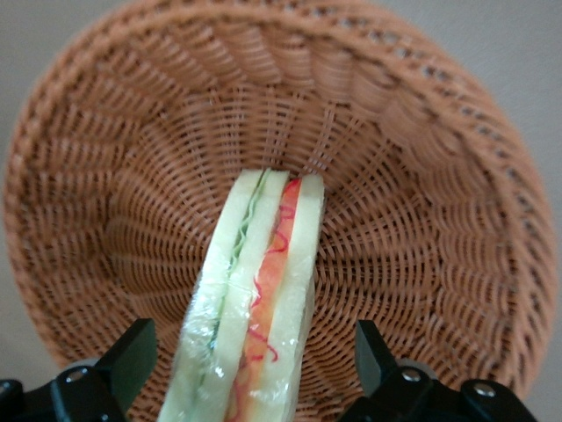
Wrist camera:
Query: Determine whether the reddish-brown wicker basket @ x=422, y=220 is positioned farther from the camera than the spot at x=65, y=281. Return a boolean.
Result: false
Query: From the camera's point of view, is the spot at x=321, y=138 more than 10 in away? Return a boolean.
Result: false
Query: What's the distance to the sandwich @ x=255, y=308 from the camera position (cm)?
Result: approx. 14.7 cm
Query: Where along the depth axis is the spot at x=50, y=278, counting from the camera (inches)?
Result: approx. 8.6 in
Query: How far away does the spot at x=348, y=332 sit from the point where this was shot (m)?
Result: approx. 0.223 m
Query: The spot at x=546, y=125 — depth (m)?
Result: approx. 0.174 m
